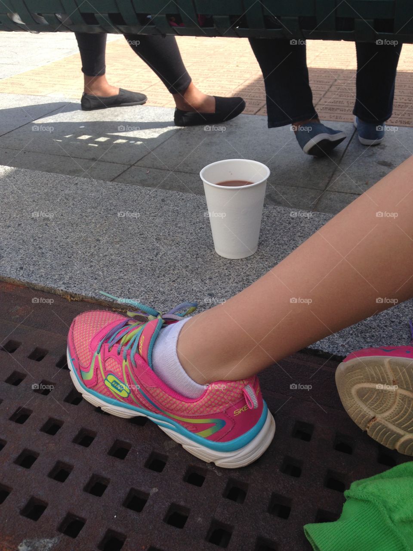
Question: Is the black flat shoe @ (211, 118) more than 0.12 m wide, edge to edge?
Answer: No.

Question: The blue slip-on sneaker @ (318, 139) width, in meters? No need to be exact. Tell me briefly.
Answer: Around 0.1 m, I'd say.

Question: How much distance separates the camera from the blue slip-on sneaker @ (318, 139), in meters? No need to be exact. Tell me briefly.
Answer: It's roughly 1.9 m from the lens.

